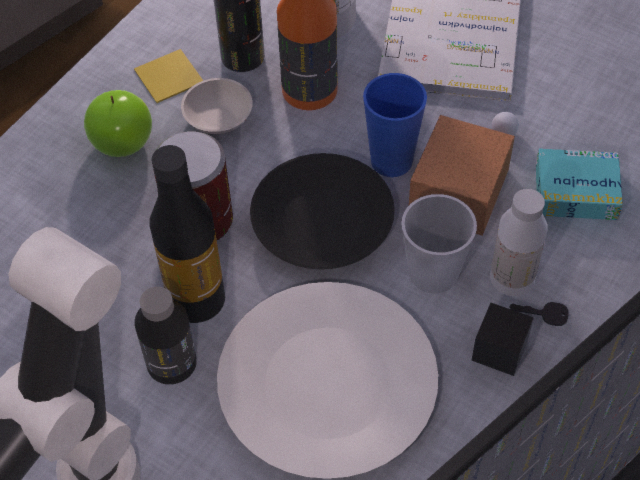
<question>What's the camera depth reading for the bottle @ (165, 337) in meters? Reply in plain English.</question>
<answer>The photo places the bottle @ (165, 337) at a depth of 1.08 m.</answer>
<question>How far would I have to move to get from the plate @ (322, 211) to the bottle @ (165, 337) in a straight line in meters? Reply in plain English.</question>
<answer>The distance from the plate @ (322, 211) to the bottle @ (165, 337) is 0.26 m.</answer>
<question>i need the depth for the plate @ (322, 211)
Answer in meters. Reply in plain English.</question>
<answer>The distance between the lens and the plate @ (322, 211) is 1.26 m.</answer>
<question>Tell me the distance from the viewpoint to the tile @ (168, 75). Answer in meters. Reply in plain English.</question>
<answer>Along the camera's viewing axis, the tile @ (168, 75) is 1.38 m out.</answer>
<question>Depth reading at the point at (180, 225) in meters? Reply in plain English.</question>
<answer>Looking through the camera, the point at (180, 225) is about 1.06 m away.</answer>
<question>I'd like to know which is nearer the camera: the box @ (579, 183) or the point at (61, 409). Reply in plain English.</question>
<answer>Of the point at (61, 409) and the box @ (579, 183), the one nearer the lens is the point at (61, 409).</answer>
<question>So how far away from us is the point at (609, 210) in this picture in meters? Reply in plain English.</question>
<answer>The distance between the camera and the point at (609, 210) comes out to 1.24 m.</answer>
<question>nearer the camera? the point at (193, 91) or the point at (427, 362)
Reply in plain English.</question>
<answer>Comparing how far the point at (193, 91) and the point at (427, 362) are from the camera, the nearer is the point at (427, 362).</answer>
